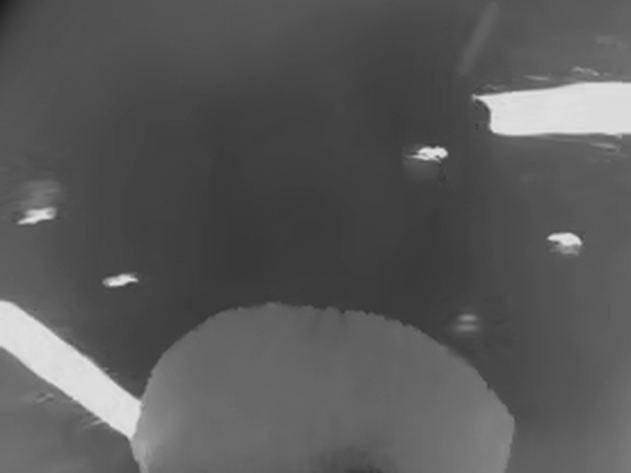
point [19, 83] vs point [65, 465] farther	point [65, 465]
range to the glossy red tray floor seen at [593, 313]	13.9 cm
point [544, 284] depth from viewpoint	13.8 cm
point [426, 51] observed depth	12.6 cm
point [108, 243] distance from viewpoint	13.9 cm
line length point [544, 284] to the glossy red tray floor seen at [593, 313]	1.1 cm
